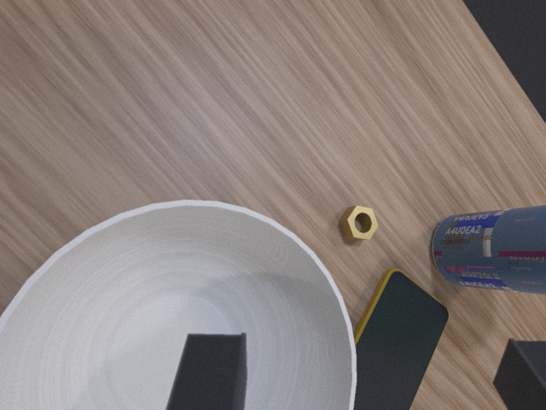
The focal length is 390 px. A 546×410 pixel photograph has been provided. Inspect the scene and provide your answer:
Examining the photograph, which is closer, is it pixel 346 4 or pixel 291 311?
pixel 291 311

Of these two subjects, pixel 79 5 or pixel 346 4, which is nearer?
pixel 79 5

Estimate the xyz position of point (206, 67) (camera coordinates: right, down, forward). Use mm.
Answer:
(-50, -103, 292)

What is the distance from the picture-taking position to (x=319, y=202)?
12.42 inches

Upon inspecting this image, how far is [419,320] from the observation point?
0.329 m

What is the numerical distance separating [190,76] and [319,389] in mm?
235

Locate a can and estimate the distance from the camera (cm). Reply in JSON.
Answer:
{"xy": [494, 249], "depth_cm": 29.1}

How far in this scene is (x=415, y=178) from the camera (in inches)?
13.99

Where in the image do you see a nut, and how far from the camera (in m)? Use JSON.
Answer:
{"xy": [365, 219], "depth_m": 0.323}

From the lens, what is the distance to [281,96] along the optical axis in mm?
313

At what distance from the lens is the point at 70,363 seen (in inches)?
8.84

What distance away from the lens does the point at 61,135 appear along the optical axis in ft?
0.822

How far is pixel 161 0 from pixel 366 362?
316 mm

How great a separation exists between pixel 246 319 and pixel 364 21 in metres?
0.279

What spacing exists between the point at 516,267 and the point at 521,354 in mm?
220

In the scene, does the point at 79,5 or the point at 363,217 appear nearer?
the point at 79,5

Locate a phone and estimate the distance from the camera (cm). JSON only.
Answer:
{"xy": [396, 342], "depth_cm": 31.8}

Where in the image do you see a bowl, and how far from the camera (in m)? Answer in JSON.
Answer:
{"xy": [165, 290], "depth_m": 0.259}

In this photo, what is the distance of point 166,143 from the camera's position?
275 millimetres

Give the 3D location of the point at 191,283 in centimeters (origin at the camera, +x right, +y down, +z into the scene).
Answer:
(-5.6, 5.3, 26.5)

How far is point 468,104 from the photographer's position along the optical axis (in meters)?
0.392
